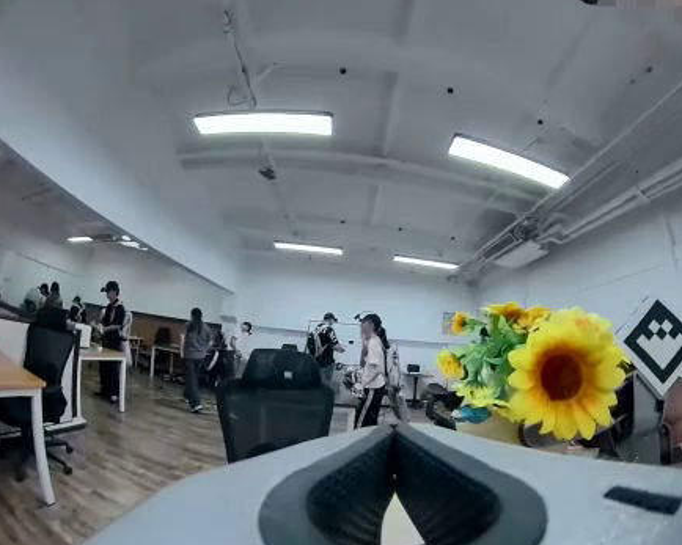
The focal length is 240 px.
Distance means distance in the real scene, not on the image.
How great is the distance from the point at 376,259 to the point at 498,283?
2.824 meters

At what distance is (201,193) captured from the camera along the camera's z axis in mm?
3951

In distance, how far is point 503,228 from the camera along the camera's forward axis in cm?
370.1

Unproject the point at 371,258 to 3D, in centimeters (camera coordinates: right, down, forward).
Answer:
(67.1, -32.2, 527.9)

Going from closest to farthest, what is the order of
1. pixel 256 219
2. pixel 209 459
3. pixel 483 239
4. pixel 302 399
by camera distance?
pixel 302 399 < pixel 209 459 < pixel 483 239 < pixel 256 219

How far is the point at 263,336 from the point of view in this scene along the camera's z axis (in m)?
5.142

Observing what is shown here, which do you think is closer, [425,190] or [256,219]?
[425,190]

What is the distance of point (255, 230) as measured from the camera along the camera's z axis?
15.827 feet

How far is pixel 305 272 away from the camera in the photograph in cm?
553.7

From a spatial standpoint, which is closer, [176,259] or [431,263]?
[176,259]

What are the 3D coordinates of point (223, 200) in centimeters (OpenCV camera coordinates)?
(-218.5, -136.2, 435.6)

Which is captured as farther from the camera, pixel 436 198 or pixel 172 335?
pixel 172 335

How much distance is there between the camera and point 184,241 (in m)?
3.643

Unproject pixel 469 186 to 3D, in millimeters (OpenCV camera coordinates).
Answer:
(1785, -1310, 3067)

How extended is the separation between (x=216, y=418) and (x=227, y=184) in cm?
363.6

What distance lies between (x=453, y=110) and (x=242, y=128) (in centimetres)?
212.6

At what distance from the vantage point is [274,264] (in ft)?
18.440

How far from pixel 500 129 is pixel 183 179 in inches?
172.40

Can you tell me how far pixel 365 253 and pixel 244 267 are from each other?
2836 mm

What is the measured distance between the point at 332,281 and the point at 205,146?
3.519 m

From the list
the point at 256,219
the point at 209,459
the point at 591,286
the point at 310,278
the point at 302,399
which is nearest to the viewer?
the point at 302,399

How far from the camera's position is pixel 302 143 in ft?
10.099

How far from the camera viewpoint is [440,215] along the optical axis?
384.0cm
